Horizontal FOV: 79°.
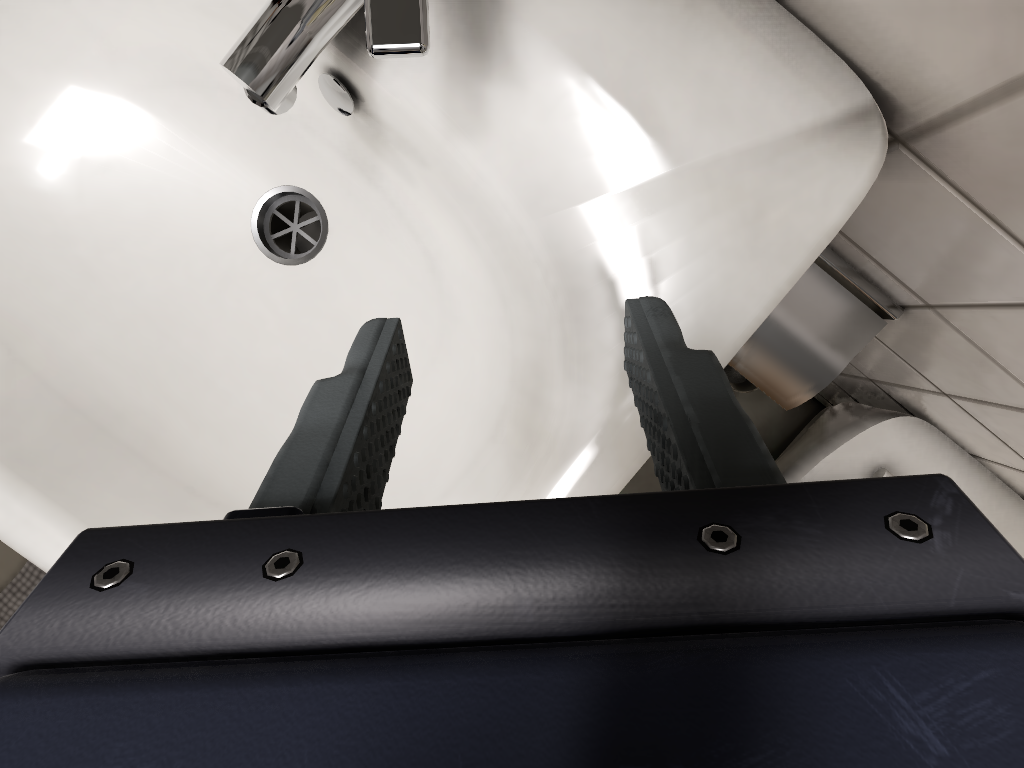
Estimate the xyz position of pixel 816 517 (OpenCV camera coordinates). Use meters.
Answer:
(0.035, 0.015, 0.071)

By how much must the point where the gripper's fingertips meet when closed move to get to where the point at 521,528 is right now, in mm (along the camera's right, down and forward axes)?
(0, 29, -90)

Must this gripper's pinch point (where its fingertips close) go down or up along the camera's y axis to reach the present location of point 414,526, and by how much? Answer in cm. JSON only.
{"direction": "down", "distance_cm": 2.9}

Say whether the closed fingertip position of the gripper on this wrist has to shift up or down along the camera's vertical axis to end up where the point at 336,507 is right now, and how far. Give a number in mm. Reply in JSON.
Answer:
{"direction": "down", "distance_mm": 32}

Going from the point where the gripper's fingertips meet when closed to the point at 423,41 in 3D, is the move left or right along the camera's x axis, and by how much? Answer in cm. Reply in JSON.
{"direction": "left", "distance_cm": 3.4}

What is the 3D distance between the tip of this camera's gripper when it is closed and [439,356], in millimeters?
303

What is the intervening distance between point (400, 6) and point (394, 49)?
0.049ft

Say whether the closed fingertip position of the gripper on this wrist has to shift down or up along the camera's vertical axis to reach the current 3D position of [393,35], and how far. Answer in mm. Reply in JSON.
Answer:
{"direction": "up", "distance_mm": 118}

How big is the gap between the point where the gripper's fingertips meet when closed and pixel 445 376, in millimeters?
296

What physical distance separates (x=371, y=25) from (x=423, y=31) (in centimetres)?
1.9

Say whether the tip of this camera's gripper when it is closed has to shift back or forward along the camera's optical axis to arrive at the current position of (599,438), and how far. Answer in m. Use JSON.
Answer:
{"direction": "forward", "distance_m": 0.194}

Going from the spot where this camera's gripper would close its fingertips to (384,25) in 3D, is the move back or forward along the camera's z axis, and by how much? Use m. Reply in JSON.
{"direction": "forward", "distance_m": 0.065}

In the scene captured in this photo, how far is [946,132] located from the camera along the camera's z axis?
32.7 centimetres

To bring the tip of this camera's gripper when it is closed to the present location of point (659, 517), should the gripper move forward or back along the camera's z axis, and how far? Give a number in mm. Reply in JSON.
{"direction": "back", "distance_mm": 90}

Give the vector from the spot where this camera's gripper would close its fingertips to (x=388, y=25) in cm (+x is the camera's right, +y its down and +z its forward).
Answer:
(-4.6, -12.1, 6.5)

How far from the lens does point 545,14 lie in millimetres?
332

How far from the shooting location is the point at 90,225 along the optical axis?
462 millimetres

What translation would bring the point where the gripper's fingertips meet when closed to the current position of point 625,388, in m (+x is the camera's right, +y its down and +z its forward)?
(0.064, 0.014, 0.190)

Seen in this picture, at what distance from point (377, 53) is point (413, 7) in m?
0.021

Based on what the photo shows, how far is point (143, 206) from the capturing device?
1.521 ft
